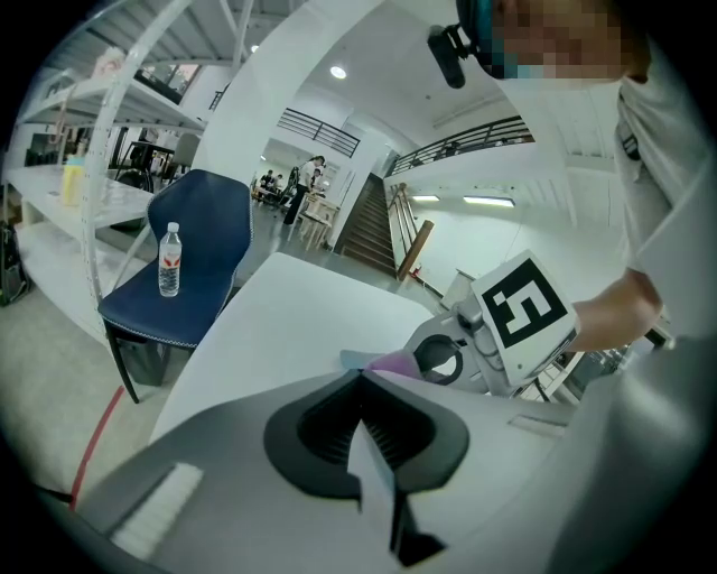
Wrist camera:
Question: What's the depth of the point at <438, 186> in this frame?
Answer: approximately 3477 mm

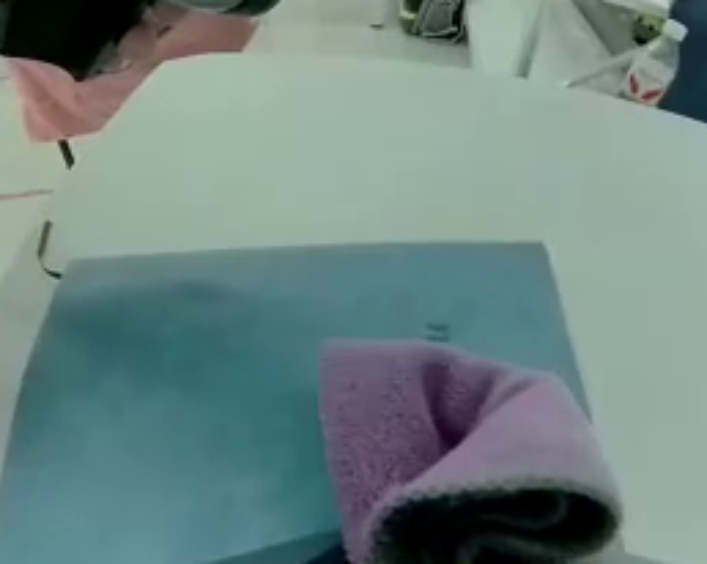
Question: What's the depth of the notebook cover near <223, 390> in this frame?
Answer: approximately 138 mm

